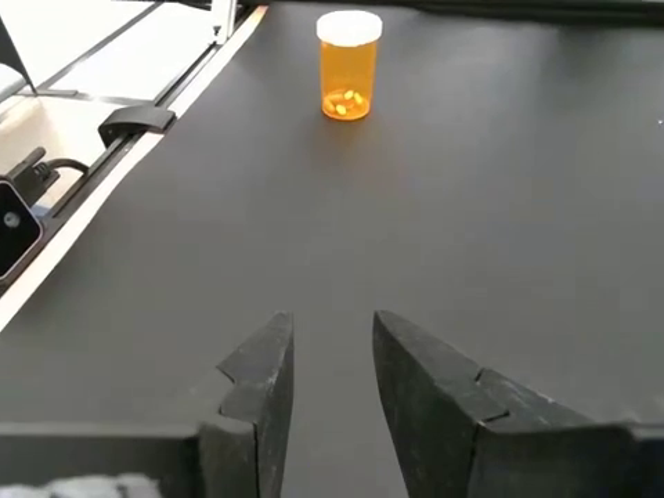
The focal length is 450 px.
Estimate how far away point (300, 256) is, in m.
0.257
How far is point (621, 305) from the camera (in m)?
0.223
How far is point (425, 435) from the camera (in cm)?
7.4
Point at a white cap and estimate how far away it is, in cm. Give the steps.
Pixel: (347, 28)
Edge pixels: (317, 28), (382, 28)
Apparent size = 382 - 317 = 65 px
Actual size ~ 4.5 cm
Distance = focal length * actual size / apparent size = 450 * 4.5 / 65 = 31.2 cm
